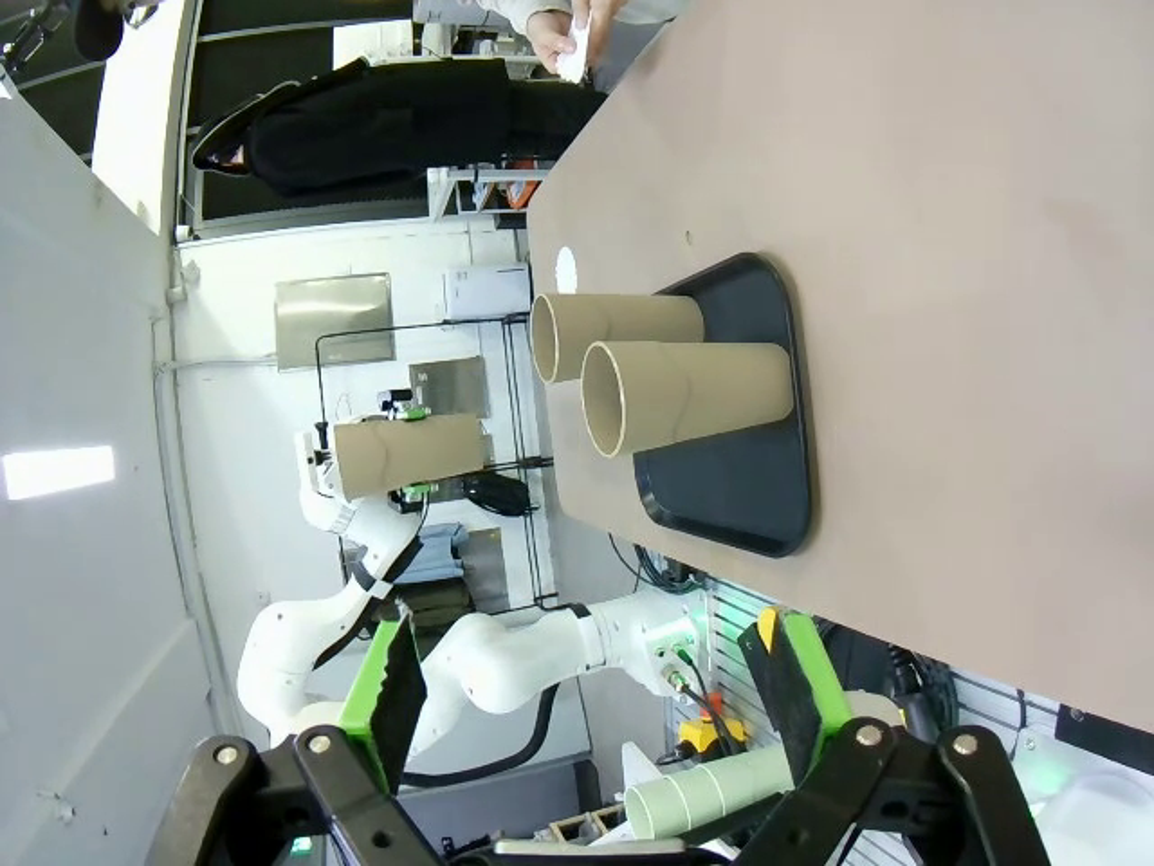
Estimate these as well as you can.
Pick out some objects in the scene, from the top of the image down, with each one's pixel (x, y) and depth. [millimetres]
- metal panel: [226, 74], 3837 mm
- white round sticker: [565, 264], 1008 mm
- white box: [469, 293], 4260 mm
- metal panel: [305, 311], 4020 mm
- metal panel: [449, 386], 4317 mm
- black tray: [751, 489], 595 mm
- metal panel: [482, 554], 4405 mm
- light green cylinder: [677, 803], 680 mm

